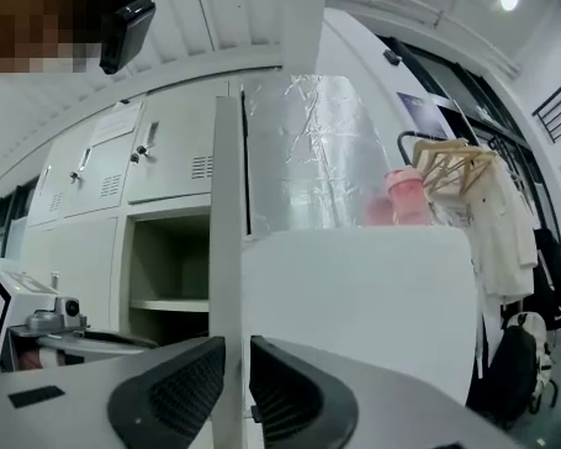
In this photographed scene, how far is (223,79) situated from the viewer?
0.514 meters

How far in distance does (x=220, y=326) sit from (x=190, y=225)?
41.0 cm

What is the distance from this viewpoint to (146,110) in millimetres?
466

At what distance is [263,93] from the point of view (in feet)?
1.877

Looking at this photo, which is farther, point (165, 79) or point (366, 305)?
point (165, 79)

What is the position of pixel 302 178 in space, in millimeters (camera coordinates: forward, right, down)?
(467, 56, -114)

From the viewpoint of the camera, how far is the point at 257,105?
1.730 feet

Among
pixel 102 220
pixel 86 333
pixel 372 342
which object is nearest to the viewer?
pixel 86 333

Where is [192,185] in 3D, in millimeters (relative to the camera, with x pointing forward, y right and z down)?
(383, -192, -91)

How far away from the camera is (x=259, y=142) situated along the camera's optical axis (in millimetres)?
467

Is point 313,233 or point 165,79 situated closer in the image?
point 313,233

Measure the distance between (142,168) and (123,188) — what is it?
0.073 metres

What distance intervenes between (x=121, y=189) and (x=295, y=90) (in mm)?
643

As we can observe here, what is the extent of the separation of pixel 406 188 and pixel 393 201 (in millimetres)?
47

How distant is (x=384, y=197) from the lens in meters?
0.493

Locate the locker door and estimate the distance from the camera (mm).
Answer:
(228,236), 114 mm

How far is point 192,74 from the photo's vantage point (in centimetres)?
111.1

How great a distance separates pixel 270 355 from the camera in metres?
0.080
